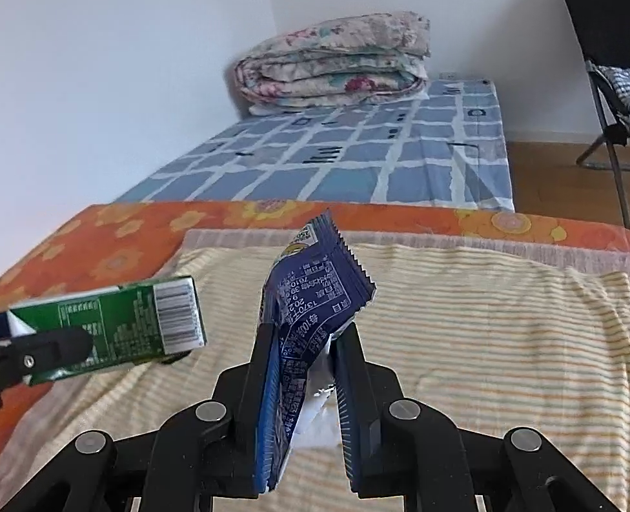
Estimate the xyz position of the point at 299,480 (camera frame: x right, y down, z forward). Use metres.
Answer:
(-0.011, 0.172, 0.269)

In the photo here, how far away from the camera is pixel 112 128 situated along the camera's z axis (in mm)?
976

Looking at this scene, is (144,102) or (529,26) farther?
(529,26)

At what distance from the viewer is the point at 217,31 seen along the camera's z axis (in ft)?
4.317

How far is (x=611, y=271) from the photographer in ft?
1.242

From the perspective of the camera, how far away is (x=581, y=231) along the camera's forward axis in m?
0.474

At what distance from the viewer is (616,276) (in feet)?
1.190

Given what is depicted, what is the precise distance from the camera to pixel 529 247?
0.443m

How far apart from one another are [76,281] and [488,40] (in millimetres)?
1701

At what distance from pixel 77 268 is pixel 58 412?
367 mm

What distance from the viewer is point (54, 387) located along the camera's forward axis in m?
0.382

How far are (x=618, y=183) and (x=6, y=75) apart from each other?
5.285ft

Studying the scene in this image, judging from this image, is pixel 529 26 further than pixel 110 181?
Yes

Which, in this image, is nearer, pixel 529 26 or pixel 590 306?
pixel 590 306

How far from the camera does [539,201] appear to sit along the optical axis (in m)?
1.154

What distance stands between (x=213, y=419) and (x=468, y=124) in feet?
3.538

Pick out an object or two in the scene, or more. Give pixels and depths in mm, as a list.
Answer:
- blue wrapper (308, 307): 111 mm

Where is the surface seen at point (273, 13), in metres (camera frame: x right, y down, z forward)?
(-0.197, -1.164, 1.649)
